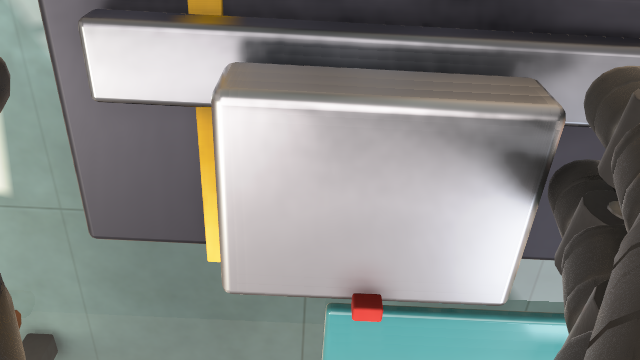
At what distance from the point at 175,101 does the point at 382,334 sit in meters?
0.161

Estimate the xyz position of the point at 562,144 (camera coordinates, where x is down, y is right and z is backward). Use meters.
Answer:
(-0.014, 0.096, -0.211)

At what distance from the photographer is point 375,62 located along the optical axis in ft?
0.582

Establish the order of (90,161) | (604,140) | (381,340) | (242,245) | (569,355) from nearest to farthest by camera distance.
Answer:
(569,355), (604,140), (242,245), (90,161), (381,340)

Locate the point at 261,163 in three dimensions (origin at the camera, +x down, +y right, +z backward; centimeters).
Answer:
(-0.5, -1.7, -15.4)

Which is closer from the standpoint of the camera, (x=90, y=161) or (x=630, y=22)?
(x=630, y=22)

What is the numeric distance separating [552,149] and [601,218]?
0.086ft

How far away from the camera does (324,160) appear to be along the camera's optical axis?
15.4cm

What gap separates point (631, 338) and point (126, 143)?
0.192m

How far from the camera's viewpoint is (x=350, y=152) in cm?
15.2

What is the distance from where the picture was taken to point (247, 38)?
17.4 cm

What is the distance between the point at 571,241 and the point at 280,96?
0.085 meters

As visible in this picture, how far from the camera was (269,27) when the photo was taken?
0.570 feet

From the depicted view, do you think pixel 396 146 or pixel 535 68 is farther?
pixel 535 68

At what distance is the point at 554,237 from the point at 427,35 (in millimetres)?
116

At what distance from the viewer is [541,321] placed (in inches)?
10.55

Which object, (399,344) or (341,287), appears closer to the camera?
(341,287)

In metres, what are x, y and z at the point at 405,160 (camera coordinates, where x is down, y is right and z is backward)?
(-0.006, 0.025, -0.153)

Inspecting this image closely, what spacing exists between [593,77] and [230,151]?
4.89 inches

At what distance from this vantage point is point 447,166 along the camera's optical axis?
0.154m

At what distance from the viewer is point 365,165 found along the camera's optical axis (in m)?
0.154

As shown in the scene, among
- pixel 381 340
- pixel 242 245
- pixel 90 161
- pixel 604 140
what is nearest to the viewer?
pixel 604 140

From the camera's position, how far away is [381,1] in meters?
0.183
